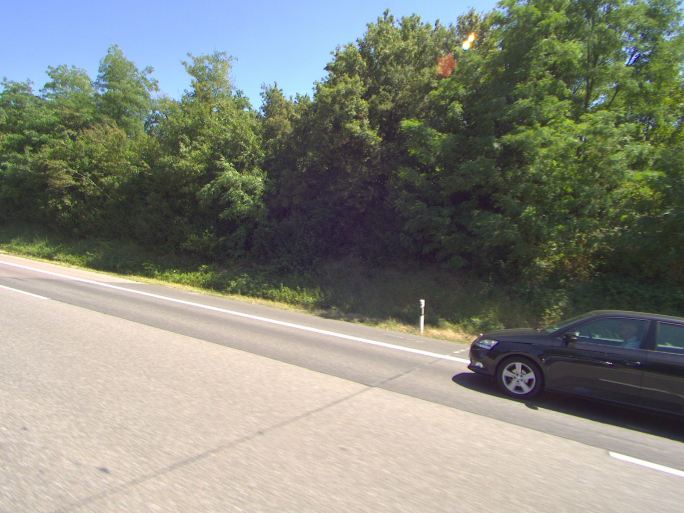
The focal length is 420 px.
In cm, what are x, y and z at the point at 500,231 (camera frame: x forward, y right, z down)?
(1659, 610, -94)

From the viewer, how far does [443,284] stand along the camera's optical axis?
57.1 ft

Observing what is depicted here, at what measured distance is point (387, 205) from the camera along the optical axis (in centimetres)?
1876

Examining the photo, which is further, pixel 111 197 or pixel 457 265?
pixel 111 197

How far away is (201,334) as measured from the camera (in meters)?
8.24

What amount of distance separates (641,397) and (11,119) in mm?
49653

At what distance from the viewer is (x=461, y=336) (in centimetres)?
1404

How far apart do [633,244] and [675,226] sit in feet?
4.47

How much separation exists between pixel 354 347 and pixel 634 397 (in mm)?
4926

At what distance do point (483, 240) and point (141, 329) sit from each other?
45.5 feet

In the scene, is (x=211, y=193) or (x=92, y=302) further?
(x=211, y=193)

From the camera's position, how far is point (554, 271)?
53.7 ft

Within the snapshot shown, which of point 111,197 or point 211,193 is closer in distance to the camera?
point 211,193

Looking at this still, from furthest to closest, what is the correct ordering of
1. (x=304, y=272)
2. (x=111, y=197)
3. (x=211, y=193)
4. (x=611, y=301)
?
(x=111, y=197), (x=211, y=193), (x=304, y=272), (x=611, y=301)

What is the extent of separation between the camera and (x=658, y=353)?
6.71 m

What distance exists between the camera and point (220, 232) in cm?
2359

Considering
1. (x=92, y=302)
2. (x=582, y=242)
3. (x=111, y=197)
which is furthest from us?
(x=111, y=197)

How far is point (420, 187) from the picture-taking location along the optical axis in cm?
1776

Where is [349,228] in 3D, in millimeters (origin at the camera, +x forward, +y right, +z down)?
(20468, 351, -1278)

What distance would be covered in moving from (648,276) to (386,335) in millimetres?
10215

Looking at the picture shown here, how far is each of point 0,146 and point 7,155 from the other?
3.12ft

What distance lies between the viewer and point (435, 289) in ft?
55.6

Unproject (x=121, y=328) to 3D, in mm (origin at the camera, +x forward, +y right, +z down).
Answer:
(7758, -4160, 1310)
